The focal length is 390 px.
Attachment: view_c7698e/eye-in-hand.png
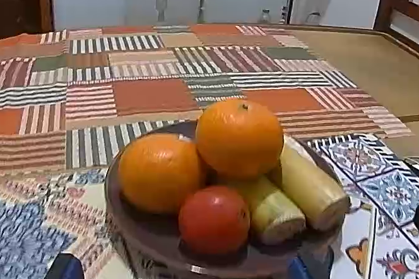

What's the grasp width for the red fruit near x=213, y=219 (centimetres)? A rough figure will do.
5 centimeters.
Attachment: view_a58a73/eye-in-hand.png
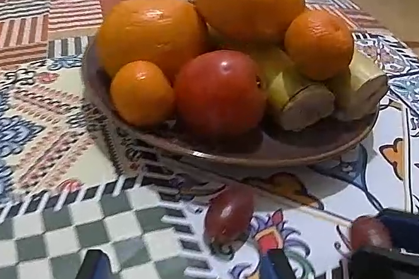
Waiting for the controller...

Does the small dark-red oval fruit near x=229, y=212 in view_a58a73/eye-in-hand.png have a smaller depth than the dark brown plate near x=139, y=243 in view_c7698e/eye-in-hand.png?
Yep.
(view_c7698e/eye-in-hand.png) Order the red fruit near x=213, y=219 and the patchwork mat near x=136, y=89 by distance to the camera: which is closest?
The red fruit.
